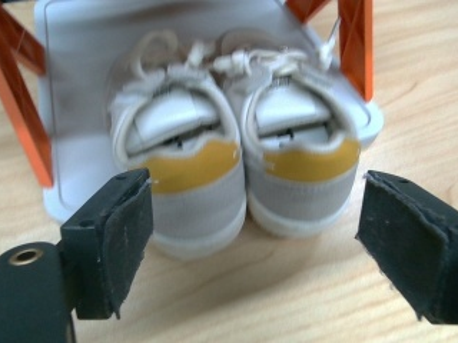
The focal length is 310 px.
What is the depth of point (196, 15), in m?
0.304
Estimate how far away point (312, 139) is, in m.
0.167
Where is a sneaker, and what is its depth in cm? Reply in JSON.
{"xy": [318, 179], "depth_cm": 13.6}
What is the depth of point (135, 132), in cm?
15.2
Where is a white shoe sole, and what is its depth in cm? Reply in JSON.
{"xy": [186, 249], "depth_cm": 15.6}
